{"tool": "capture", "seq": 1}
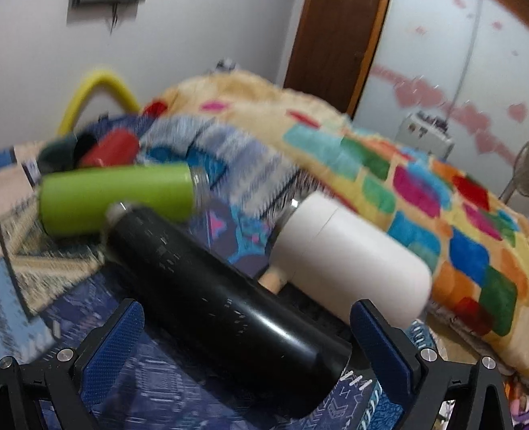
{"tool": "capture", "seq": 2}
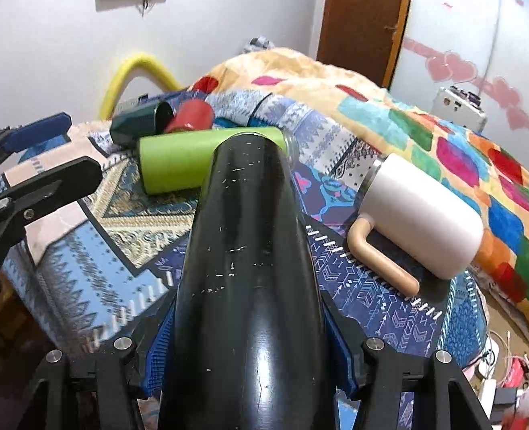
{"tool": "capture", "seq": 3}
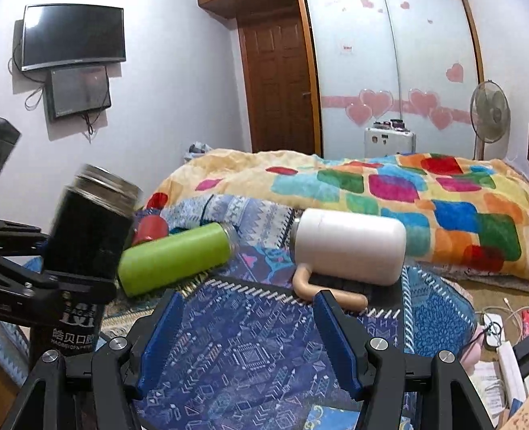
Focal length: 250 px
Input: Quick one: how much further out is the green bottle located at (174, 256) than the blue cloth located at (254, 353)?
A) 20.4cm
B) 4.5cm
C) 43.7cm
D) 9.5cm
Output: D)
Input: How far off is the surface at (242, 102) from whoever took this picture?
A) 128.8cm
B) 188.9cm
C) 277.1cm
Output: C)
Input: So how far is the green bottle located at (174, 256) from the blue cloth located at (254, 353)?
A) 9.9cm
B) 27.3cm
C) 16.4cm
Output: C)
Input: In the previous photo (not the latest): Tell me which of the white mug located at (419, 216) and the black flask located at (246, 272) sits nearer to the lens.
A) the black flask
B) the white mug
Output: A)
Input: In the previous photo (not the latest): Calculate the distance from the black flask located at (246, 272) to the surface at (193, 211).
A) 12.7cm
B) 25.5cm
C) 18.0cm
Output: C)
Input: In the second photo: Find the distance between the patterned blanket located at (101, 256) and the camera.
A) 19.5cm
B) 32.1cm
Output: A)
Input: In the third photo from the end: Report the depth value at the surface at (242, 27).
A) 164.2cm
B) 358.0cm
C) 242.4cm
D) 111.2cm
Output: A)
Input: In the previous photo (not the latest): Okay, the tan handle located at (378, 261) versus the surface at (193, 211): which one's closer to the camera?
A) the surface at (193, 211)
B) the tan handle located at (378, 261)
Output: B)
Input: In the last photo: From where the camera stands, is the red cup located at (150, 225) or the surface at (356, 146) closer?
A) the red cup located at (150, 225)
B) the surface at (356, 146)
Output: A)
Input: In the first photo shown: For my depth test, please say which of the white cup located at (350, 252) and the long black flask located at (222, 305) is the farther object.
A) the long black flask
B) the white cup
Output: B)
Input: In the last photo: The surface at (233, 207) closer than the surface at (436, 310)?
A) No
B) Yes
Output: A)
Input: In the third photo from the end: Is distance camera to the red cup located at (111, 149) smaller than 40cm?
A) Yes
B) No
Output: A)
